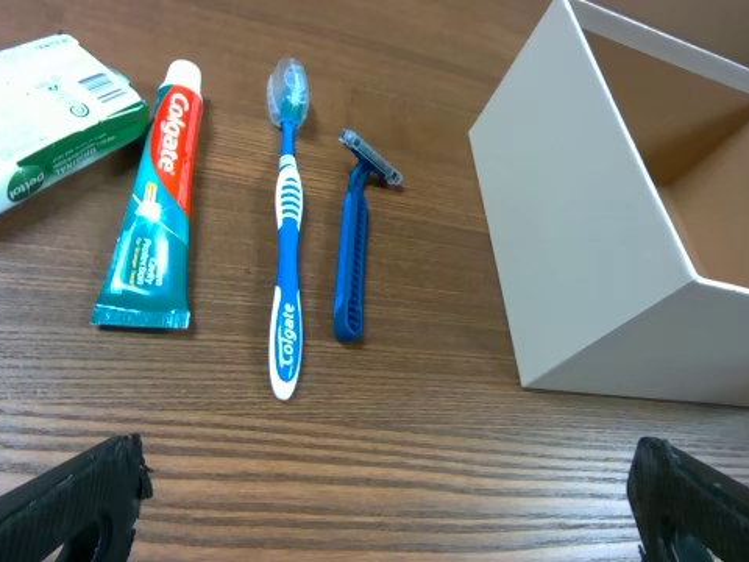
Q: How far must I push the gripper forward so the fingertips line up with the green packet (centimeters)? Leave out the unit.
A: 12.5
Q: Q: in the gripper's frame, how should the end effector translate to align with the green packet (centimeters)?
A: 14.6 to the left, 4.3 up
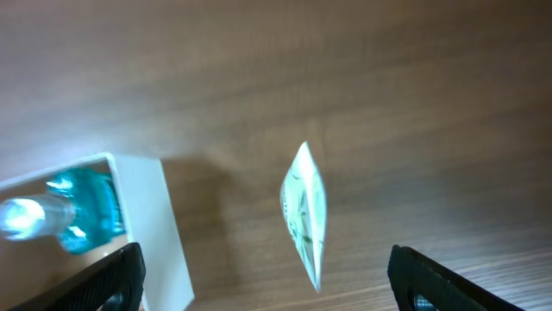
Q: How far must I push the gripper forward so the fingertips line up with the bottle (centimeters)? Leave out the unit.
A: 11.3
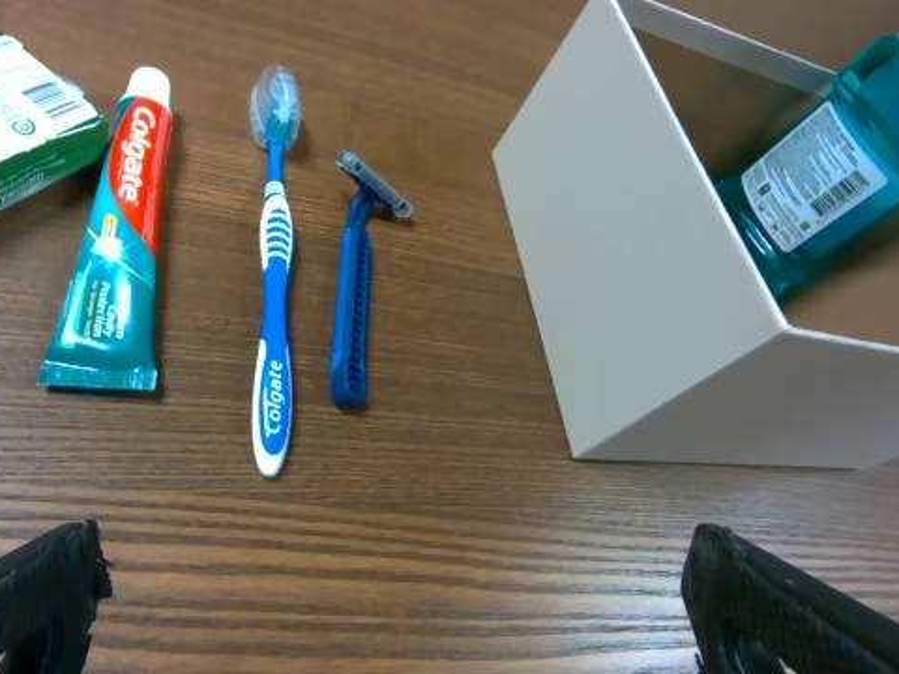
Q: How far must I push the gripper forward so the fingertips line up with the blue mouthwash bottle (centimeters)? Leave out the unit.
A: 22.1
